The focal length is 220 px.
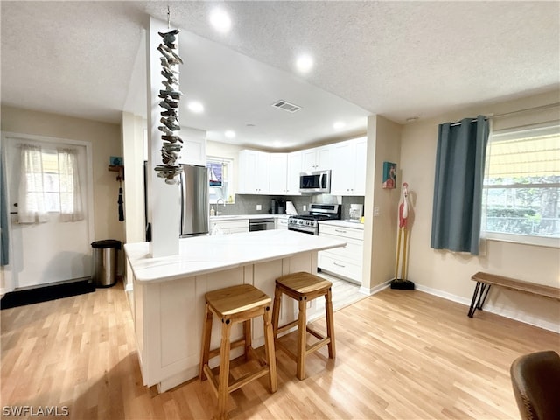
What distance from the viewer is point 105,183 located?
3.54 meters

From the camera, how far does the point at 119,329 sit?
2.23m

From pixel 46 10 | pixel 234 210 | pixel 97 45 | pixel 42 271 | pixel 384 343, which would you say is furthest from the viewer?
pixel 234 210

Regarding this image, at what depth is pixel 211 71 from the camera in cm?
200

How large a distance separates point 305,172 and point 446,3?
3182mm

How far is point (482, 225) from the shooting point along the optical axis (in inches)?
107

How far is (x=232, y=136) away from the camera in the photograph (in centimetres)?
410

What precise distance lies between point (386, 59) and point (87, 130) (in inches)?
159

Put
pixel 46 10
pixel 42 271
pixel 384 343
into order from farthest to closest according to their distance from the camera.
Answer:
pixel 42 271
pixel 384 343
pixel 46 10

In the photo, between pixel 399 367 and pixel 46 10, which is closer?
pixel 46 10

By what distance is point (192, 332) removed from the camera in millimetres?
1580

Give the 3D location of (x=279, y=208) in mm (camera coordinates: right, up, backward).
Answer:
(-10, 31, -5254)

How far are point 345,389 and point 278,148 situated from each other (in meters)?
4.56

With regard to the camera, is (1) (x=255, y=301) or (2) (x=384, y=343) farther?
(2) (x=384, y=343)

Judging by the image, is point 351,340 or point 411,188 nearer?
point 351,340

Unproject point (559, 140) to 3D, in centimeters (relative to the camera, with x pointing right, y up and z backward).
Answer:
(284, 71, -228)

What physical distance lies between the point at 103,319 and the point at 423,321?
3450 millimetres

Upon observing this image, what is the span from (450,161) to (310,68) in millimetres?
2221

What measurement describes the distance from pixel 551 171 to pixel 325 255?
279 centimetres

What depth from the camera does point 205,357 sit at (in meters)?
1.57

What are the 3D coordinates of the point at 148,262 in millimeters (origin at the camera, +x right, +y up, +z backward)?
(-835, -330, -1420)

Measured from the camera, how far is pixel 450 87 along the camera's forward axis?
7.43ft

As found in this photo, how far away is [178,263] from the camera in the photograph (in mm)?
1400
